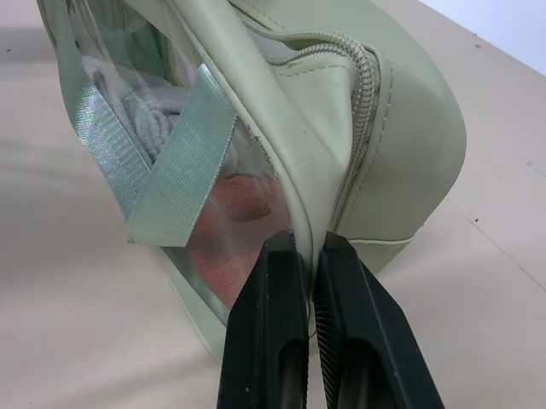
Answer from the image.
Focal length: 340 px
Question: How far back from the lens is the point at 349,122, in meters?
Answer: 0.086 m

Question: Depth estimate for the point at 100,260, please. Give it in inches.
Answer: 7.9 in

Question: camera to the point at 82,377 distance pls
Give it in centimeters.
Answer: 16.2 cm

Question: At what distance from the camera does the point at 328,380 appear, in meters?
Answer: 0.070 m

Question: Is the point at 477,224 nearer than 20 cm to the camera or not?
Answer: no

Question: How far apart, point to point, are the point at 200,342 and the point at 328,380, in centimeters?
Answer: 12.8 cm

